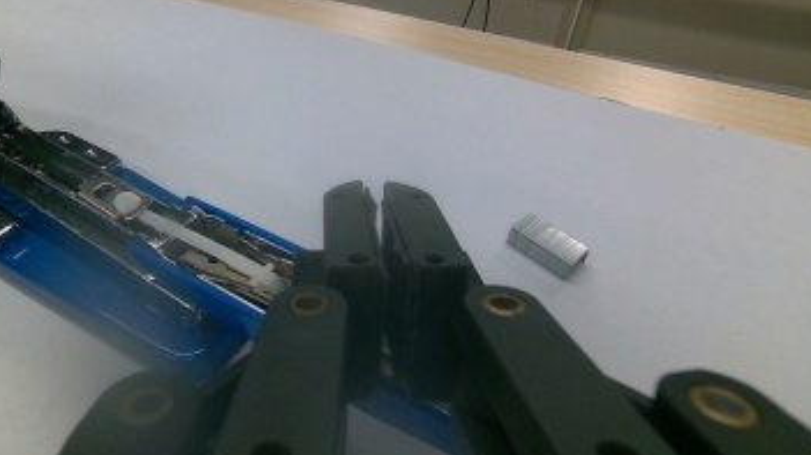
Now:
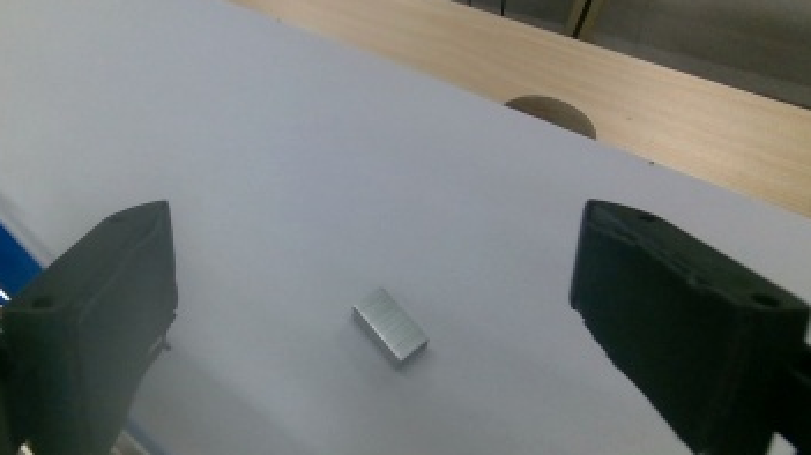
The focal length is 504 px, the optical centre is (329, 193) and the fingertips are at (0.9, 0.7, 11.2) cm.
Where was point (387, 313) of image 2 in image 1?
[544, 230]
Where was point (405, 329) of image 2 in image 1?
[566, 241]
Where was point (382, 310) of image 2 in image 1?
[539, 229]
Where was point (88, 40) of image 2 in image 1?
[184, 51]
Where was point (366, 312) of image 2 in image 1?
[525, 230]
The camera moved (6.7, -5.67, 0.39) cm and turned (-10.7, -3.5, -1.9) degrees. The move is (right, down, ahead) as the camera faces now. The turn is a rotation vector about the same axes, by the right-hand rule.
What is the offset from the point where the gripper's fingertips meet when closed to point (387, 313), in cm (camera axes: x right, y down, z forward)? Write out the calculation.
Match in image 1: (544, 230)
Lens distortion: small
With the camera's turn undone = (544, 230) rotated by (10.7, 3.5, 1.9) degrees = (582, 143)
Disparity in x = 582 - 387 = 195 px
Pixels from centre = 582 - 329 = 253 px
Depth = (focal length * move right - pixels from centre * move ahead) / disparity = (504 * 6.7 - 253 * 0.39) / 195 = (3376.8 - 98.67) / 195 = 3278.13 / 195 = 16.8 cm
Right of the camera = (x - centre x) * depth / focal length = (387 - 329) * 16.8 / 504 = 1.9 cm
Down from the camera = (y - centre y) * depth / focal length = (313 - 193) * 16.8 / 504 = 4.0 cm
From the fingertips = (right, down, depth) - fingertips = (1.9, 4.0, 16.8) - (0.9, 0.7, 11.2) = (1.0, 3.3, 5.6) cm
Between the fingers? no
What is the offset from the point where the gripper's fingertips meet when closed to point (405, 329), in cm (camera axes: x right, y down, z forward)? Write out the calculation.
Match in image 1: (566, 241)
Lens distortion: small
With the camera's turn undone = (566, 241) rotated by (10.7, 3.5, 1.9) degrees = (604, 155)
Disparity in x = 604 - 405 = 199 px
Pixels from centre = 604 - 329 = 275 px
Depth = (focal length * move right - pixels from centre * move ahead) / disparity = (504 * 6.7 - 275 * 0.39) / 199 = (3376.8 - 107.25) / 199 = 3269.55 / 199 = 16.4 cm
Right of the camera = (x - centre x) * depth / focal length = (405 - 329) * 16.4 / 504 = 2.5 cm
Down from the camera = (y - centre y) * depth / focal length = (329 - 193) * 16.4 / 504 = 4.4 cm
From the fingertips = (right, down, depth) - fingertips = (2.5, 4.4, 16.4) - (0.9, 0.7, 11.2) = (1.6, 3.7, 5.2) cm
Between the fingers? no
